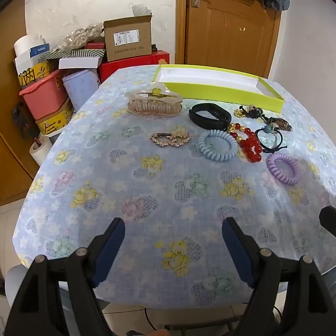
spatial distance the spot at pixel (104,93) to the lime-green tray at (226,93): 10.5 inches
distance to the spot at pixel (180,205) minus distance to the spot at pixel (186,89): -4.9 inches
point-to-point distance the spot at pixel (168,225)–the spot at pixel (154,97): 7.1 inches
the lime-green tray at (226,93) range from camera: 10.4 inches
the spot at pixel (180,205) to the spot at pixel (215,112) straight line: 6.6 inches
